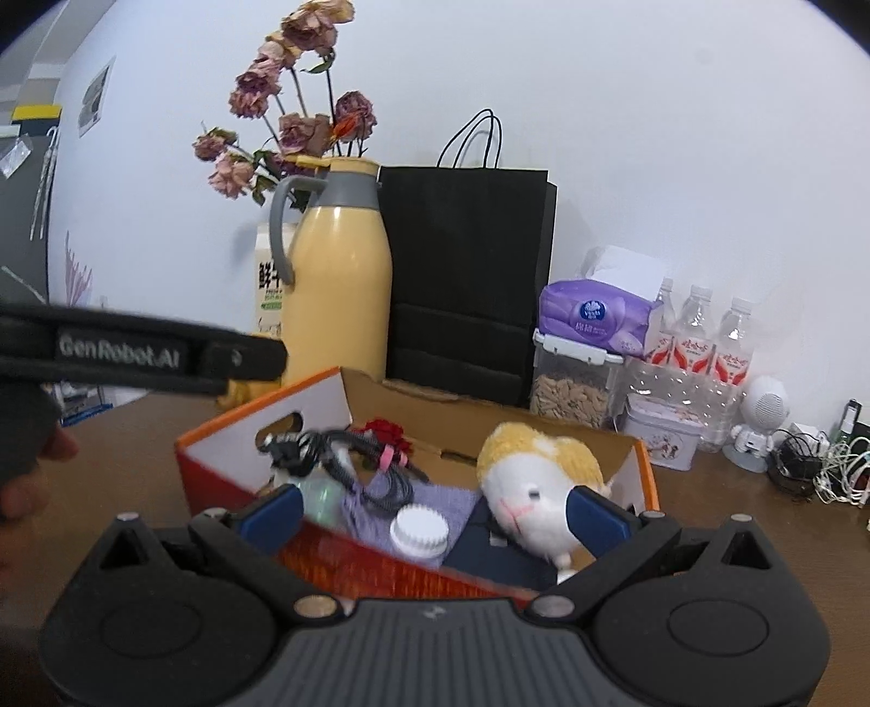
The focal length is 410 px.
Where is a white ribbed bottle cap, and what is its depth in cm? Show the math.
Location: (418, 528)
Opposite edges: (390, 526), (447, 536)
Span in the image = √((447 - 390)² + (536 - 526)²) = 58 px
Physical span ≈ 3.8 cm
Depth = focal length · physical span / span in the image = 410 · 3.8 / 58 = 26.9 cm
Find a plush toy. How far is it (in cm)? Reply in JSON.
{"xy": [527, 470], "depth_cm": 24.4}
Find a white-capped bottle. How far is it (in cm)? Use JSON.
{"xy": [693, 347], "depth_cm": 46.1}
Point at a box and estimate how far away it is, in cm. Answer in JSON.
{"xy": [669, 430], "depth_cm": 42.8}
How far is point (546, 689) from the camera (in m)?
0.039
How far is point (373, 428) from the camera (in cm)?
38.7
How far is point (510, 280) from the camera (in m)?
0.478
